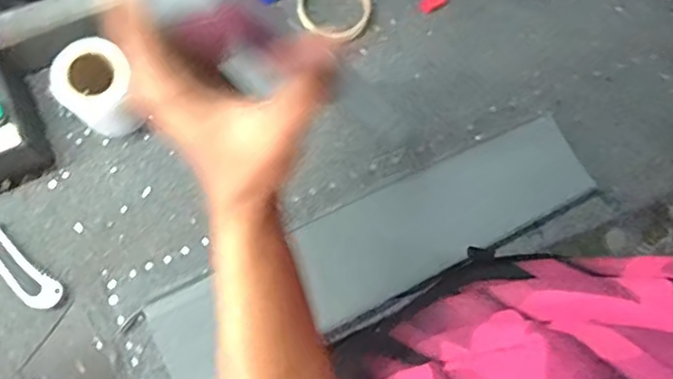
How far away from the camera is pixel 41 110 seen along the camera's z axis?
2.166 ft

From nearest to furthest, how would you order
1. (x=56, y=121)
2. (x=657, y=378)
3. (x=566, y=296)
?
(x=657, y=378) → (x=566, y=296) → (x=56, y=121)

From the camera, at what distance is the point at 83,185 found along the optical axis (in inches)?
26.40

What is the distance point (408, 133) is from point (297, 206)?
6.06 inches

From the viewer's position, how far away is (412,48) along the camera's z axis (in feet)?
2.411

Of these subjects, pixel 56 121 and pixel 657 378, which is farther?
pixel 56 121

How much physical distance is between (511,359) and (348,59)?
0.488 meters

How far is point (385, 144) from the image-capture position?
2.330ft

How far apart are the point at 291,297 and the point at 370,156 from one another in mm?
344

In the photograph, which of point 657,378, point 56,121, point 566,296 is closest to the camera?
point 657,378

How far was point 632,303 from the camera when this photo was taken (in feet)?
1.139

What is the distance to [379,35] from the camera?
2.411ft

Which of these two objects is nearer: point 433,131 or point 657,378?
point 657,378

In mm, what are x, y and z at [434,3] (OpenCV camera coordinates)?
(116, -228, 741)

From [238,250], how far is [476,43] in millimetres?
502

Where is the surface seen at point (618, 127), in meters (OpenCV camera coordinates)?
(0.323, -0.075, 0.735)

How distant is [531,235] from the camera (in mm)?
715

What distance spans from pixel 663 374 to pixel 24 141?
0.570 metres

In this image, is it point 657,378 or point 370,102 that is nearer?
point 657,378

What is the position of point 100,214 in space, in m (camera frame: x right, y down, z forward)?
(-0.267, 0.027, 0.668)

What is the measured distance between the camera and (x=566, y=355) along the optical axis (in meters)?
0.300

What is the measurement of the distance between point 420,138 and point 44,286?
44.9 cm

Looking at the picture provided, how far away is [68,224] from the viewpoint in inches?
25.94
